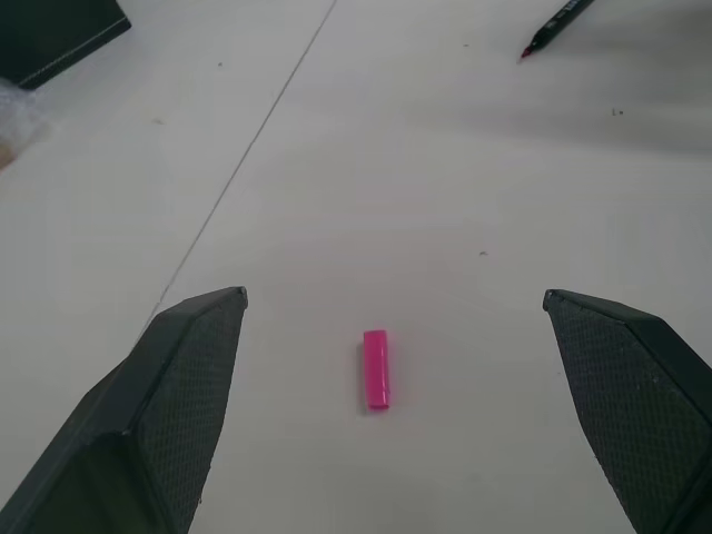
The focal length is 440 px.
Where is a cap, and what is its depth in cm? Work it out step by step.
Location: (377, 368)
Opposite edges: (373, 330), (377, 411)
Size in the image = √((377 − 373)² + (411 − 330)²) = 81 px
Real size ≈ 3.3 cm
Distance from the camera = focal length × real size ÷ size in the image = 440 × 3.3 ÷ 81 = 17.9 cm
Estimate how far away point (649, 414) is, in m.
0.067
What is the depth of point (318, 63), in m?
0.321
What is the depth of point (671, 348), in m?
0.068
